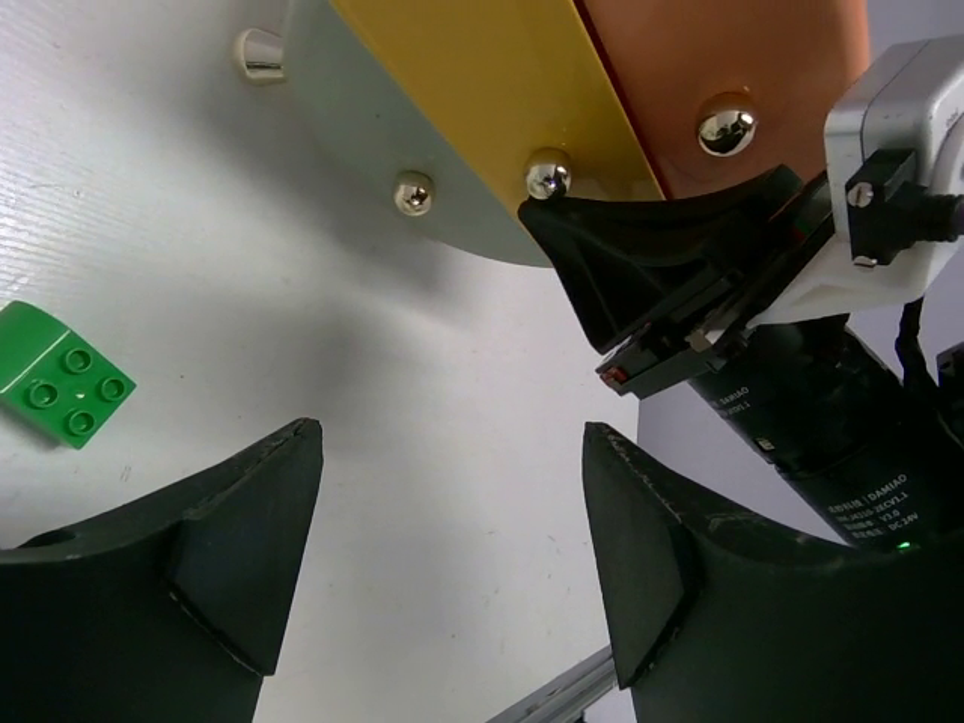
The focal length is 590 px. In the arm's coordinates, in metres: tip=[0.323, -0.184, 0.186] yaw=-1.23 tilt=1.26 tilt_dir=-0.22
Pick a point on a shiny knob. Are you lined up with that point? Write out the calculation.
Shiny knob: at (547, 169)
Spot straight below the gripper: (106, 419)
Gap right in the image ≈ 0.103 m
Gap up in the image ≈ 0.107 m
Image right, in the arm's axes = (cos(yaw), sin(yaw)) = (cos(-1.23), sin(-1.23)) = (0.334, -0.942)
Image up, in the arm's axes = (-sin(yaw), cos(yaw)) = (0.942, 0.334)
Move = gap right · image right + gap up · image up = 0.103 · (0.334, -0.942) + 0.107 · (0.942, 0.334) = (0.135, -0.061) m
Goal = tip + move = (0.323, -0.184) + (0.135, -0.061) = (0.458, -0.245) m
Length of the move = √(0.135² + (-0.061)²) = 0.148 m
Lined up (within 0.02 m)? 0.148 ≥ 0.02, so no
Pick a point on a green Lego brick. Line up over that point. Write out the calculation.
Green Lego brick: at (57, 383)
Spot straight below the gripper: (106, 419)
Gap right in the image ≈ -0.026 m
Gap up in the image ≈ 0.013 m
Image right, in the arm's axes = (cos(yaw), sin(yaw)) = (cos(-1.23), sin(-1.23)) = (0.334, -0.942)
Image up, in the arm's axes = (-sin(yaw), cos(yaw)) = (0.942, 0.334)
Move = gap right · image right + gap up · image up = -0.026 · (0.334, -0.942) + 0.013 · (0.942, 0.334) = (0.004, 0.029) m
Goal = tip + move = (0.323, -0.184) + (0.004, 0.029) = (0.327, -0.155) m
Length of the move = √(0.004² + 0.029²) = 0.029 m
Lined up before the move (within 0.02 m)? 0.029 ≥ 0.02, so no
